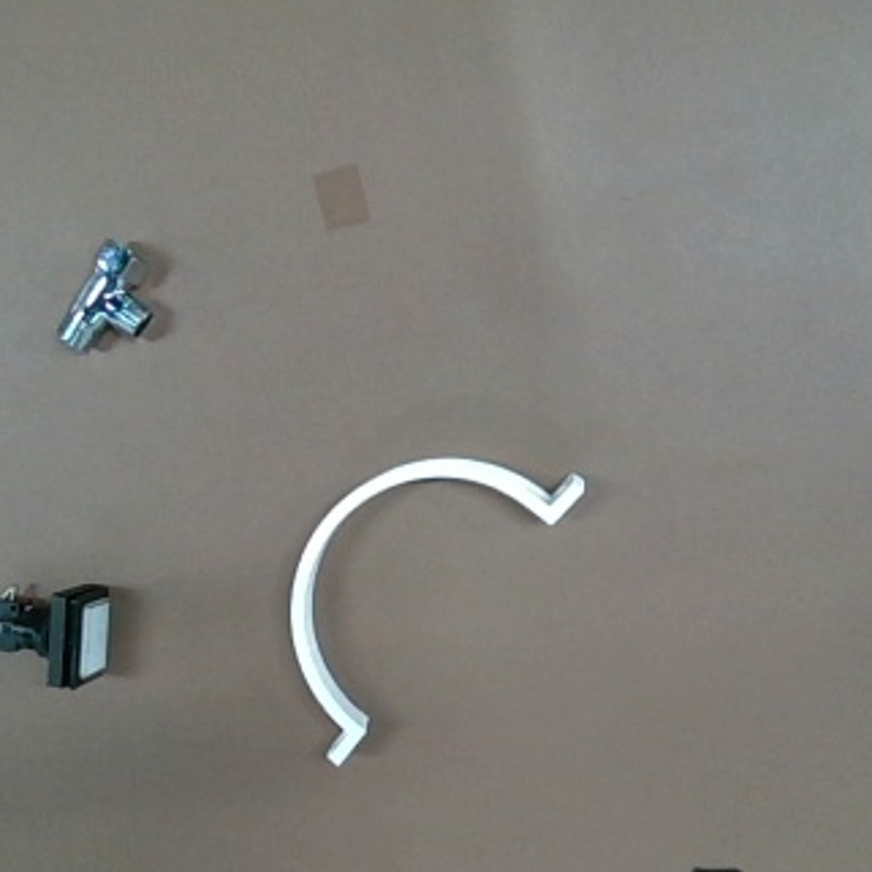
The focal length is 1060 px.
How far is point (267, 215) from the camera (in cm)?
54.1
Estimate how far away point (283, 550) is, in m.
0.562
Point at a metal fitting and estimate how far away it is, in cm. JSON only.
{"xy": [101, 308], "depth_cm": 53.5}
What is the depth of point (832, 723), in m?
0.565
